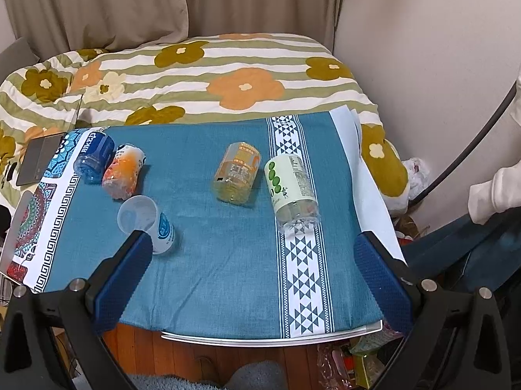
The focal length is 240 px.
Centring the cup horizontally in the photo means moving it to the right.
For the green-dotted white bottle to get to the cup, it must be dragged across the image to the left.
